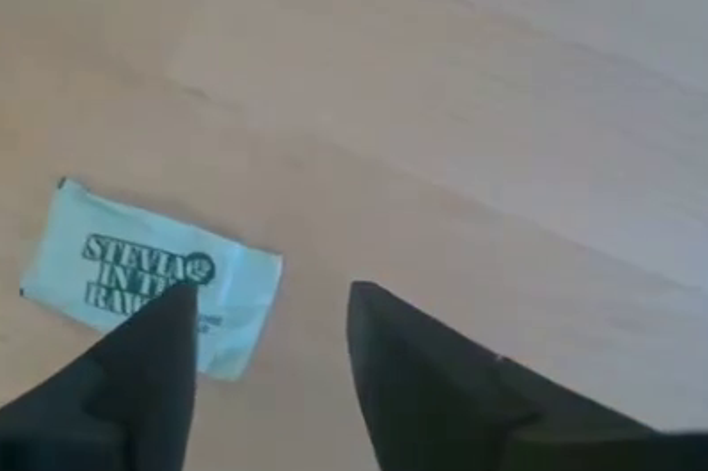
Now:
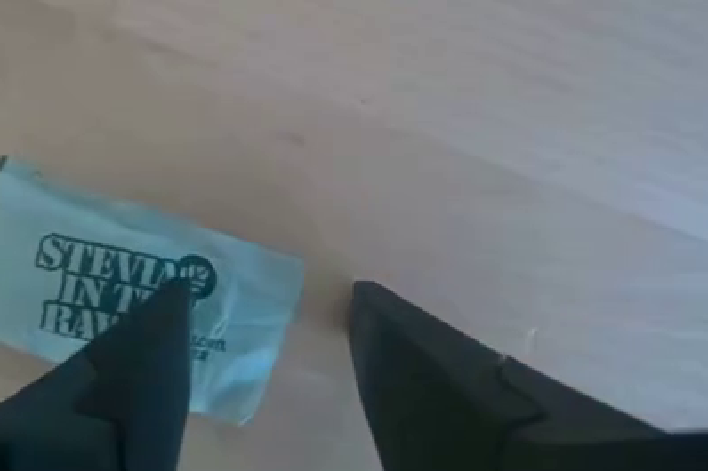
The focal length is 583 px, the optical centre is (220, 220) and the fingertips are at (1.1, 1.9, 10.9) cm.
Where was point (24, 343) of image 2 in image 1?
[74, 313]
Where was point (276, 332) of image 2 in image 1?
[261, 311]
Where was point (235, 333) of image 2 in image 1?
[229, 312]
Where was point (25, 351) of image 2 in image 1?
[76, 318]
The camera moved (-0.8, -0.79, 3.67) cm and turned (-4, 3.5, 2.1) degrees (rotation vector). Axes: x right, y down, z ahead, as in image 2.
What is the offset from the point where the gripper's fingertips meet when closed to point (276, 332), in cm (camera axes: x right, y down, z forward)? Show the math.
In image 1: (261, 311)
Lens distortion: small
Corrected for the turn = (261, 311) rotated by (4, -3.5, -2.1) degrees = (228, 269)
Parallax in y = 269 − 332 = -63 px
Pixels from centre = 269 − 220 = 49 px
Depth = (focal length × move down − pixels from centre × move ahead) / parallax = (583 × (-0.79) − 49 × 3.67) / (-63) = (-460.57 − 179.83) / (-63) = -640.4 / (-63) = 10.2 cm
Right of the camera = (x − centre x) × depth / focal length = (276 − 220) × 10.2 / 583 = 1.0 cm
Down from the camera = (y − centre y) × depth / focal length = (332 − 220) × 10.2 / 583 = 2.0 cm
Offset = (right, down, depth) − fingertips = (1.0, 2.0, 10.2) − (1.1, 1.9, 10.9) = (-0.1, 0.1, -0.7) cm
Between the fingers? yes
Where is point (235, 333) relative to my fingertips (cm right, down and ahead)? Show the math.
In image 1: (229, 312)
Lens distortion: small
Corrected for the turn = (229, 312) rotated by (4, -3.5, -2.1) degrees = (196, 271)
Parallax in y = 271 − 333 = -62 px
Pixels from centre = 271 − 220 = 51 px
Depth = (focal length × move down − pixels from centre × move ahead) / parallax = (583 × (-0.79) − 51 × 3.67) / (-62) = (-460.57 − 187.17) / (-62) = -647.74 / (-62) = 10.4 cm
Right of the camera = (x − centre x) × depth / focal length = (235 − 220) × 10.4 / 583 = 0.3 cm
Down from the camera = (y − centre y) × depth / focal length = (333 − 220) × 10.4 / 583 = 2.0 cm
Offset = (right, down, depth) − fingertips = (0.3, 2.0, 10.4) − (1.1, 1.9, 10.9) = (-0.8, 0.1, -0.5) cm
Between the fingers? yes
